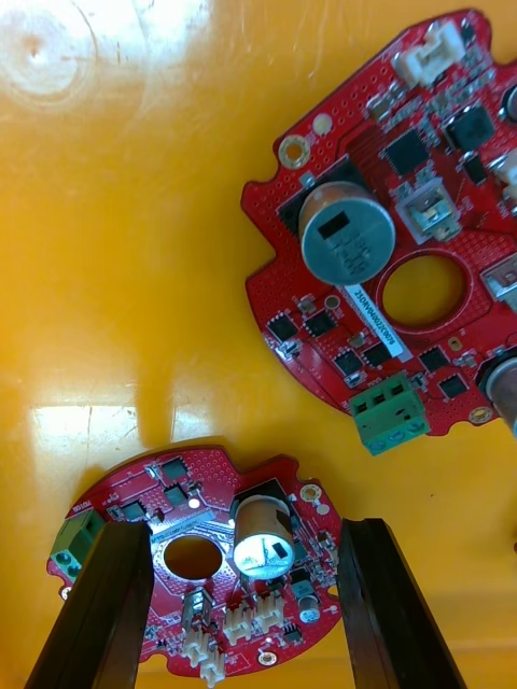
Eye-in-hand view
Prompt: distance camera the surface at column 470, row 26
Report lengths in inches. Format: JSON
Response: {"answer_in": 2.7}

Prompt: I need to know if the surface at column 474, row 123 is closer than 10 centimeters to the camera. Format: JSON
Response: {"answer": true}

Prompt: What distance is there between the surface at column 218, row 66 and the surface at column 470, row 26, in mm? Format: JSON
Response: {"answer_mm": 43}

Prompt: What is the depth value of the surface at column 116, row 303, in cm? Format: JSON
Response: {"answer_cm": 9.9}

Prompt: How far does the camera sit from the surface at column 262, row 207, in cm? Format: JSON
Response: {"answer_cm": 8.7}

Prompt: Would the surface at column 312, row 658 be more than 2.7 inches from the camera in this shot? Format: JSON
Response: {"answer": true}

